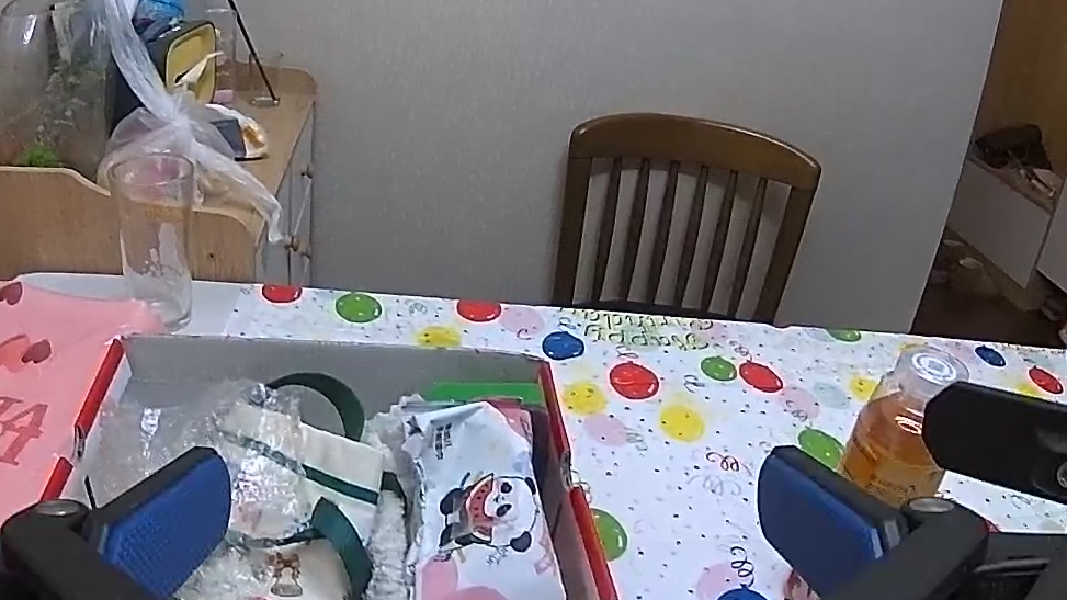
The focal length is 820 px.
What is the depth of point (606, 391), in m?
0.663
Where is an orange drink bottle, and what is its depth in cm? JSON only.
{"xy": [904, 431], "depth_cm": 39.9}
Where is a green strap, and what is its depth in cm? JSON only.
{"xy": [341, 542], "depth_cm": 37.2}
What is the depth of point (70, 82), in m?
0.802
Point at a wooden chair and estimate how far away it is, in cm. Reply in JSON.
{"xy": [684, 217], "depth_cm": 142.7}
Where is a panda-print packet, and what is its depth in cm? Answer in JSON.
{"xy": [476, 497], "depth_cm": 39.0}
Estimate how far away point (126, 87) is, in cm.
83.2
